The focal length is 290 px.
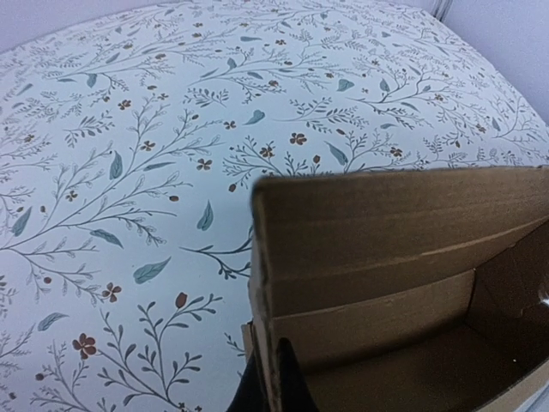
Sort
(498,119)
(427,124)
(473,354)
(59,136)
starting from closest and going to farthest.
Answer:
(473,354)
(59,136)
(427,124)
(498,119)

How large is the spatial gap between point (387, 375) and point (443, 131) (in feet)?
0.939

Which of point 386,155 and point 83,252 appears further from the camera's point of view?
point 386,155

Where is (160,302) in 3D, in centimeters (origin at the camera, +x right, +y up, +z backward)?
(-7.8, -7.1, -18.7)

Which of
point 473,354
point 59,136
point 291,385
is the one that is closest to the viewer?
point 291,385

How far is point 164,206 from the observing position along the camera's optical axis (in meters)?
0.227

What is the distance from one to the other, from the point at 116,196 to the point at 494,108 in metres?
0.544

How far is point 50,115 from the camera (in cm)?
27.7

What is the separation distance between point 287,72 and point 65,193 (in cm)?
28.5

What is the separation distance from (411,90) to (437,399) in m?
0.363

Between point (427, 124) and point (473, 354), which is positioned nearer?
point (473, 354)

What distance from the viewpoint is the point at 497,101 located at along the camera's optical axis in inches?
15.25

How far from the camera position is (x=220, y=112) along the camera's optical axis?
0.290 metres

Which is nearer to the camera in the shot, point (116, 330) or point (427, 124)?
point (116, 330)

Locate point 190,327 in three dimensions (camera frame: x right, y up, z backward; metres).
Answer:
(-0.055, -0.085, -0.180)

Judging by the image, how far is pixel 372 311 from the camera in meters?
0.173

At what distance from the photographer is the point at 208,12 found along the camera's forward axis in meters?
0.433

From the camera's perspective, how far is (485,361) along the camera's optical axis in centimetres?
15.2

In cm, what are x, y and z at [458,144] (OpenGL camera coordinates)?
(22.9, 7.0, -30.4)

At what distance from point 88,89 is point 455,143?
46.2cm

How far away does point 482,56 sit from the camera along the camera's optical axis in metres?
0.494

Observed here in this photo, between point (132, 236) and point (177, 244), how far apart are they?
3.9 centimetres

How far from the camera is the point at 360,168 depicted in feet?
0.867
